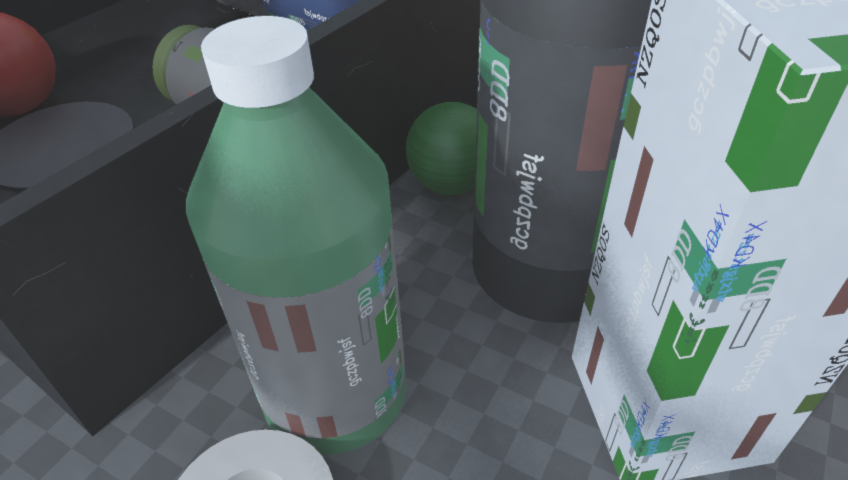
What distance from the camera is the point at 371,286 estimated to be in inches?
8.96

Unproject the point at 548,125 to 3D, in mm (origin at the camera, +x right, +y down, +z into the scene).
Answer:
(49, -45, 254)

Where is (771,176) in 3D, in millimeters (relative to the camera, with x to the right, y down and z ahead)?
(83, -15, 153)

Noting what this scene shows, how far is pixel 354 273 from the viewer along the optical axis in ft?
0.709

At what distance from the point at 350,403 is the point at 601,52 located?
16.6 centimetres

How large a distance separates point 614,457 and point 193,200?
0.660ft

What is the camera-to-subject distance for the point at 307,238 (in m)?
0.198

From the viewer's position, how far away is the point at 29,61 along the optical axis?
1.488 feet

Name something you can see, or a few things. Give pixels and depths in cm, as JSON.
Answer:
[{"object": "bottle", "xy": [298, 241], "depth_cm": 19.8}, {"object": "coaster", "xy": [56, 140], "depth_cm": 45.4}]

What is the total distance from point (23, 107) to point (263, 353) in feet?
1.163

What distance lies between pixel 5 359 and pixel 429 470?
225 millimetres

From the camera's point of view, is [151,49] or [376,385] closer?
[376,385]

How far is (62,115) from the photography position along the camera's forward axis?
477mm

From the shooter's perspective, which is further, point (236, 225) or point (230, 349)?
point (230, 349)

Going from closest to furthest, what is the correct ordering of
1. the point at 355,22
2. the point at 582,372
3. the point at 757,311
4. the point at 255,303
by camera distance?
the point at 757,311 < the point at 255,303 < the point at 582,372 < the point at 355,22

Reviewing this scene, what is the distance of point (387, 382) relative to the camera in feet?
0.897

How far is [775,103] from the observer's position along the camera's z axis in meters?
0.143

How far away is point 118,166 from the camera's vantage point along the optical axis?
0.819 feet
